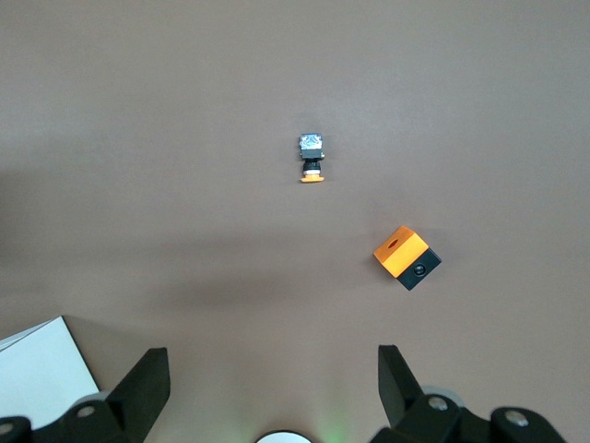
Query: I want to know how far the screw at pixel <513, 415> is from the camera.
[A] 5.8 centimetres [B] 9.6 centimetres [C] 3.5 centimetres
Result: [B] 9.6 centimetres
Query: You're trying to reach the screw at pixel <513, 415>. Move left or right?
[A] right [B] left
Result: [A] right
